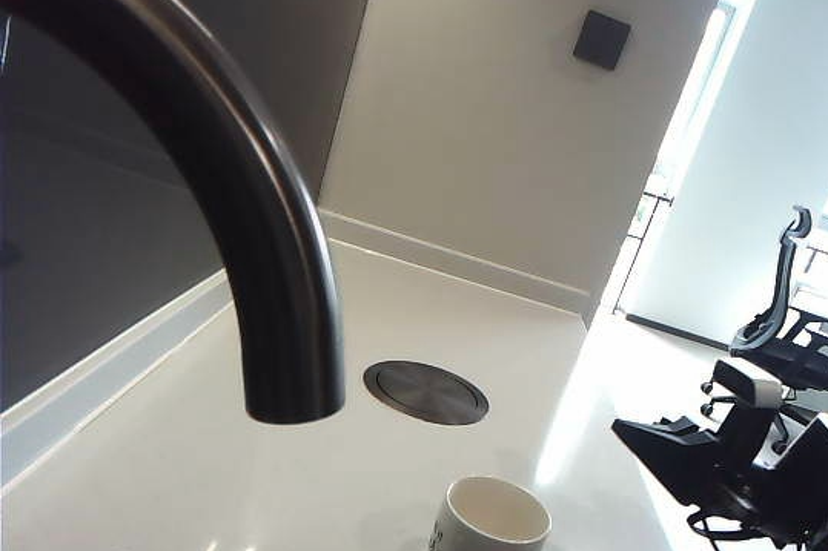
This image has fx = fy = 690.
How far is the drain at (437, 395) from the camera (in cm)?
87.9
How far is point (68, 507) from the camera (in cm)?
53.6
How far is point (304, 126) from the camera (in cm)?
110.8
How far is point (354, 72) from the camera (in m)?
1.277
